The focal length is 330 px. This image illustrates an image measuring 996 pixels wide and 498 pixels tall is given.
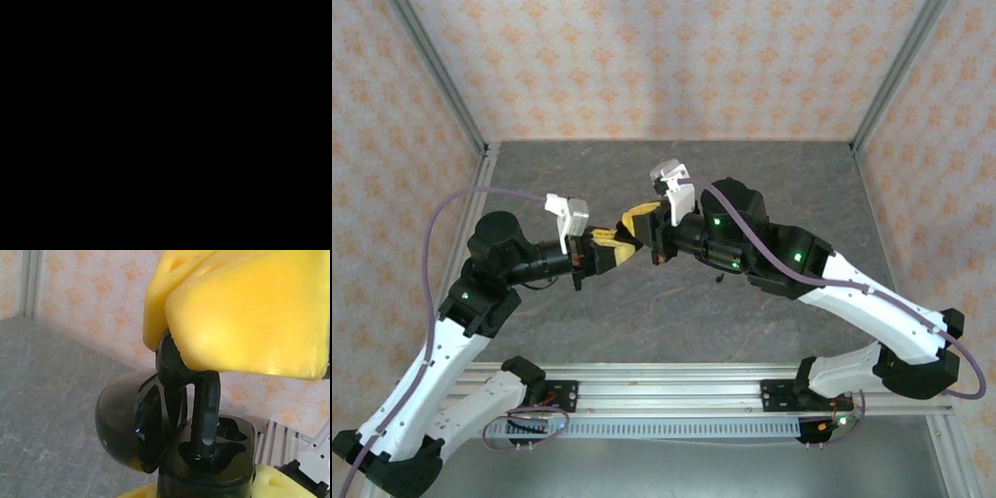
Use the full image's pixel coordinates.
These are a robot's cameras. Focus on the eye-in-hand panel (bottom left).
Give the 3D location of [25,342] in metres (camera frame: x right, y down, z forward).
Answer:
(-0.333, -0.075, 0.831)

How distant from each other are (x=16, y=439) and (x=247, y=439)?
57.0cm

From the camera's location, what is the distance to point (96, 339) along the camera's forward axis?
3.084 ft

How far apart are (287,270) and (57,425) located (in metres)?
0.62

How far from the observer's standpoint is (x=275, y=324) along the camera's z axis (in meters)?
0.07

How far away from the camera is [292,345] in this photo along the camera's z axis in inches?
2.76

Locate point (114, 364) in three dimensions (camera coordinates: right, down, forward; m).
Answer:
(-0.125, -0.024, 0.859)

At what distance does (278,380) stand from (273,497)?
2.490ft

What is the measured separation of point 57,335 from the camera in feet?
2.95

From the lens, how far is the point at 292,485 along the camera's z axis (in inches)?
3.05

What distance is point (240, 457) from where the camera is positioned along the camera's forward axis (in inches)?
2.89

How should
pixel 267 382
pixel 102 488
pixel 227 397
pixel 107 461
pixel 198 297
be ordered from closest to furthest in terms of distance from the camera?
pixel 198 297 < pixel 102 488 < pixel 107 461 < pixel 267 382 < pixel 227 397

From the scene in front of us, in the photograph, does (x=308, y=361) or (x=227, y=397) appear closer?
(x=308, y=361)

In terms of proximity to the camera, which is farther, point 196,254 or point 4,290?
point 4,290

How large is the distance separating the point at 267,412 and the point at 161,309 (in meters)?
0.81

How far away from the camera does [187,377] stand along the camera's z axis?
2.84 inches

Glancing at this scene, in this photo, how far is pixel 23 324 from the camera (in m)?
0.90
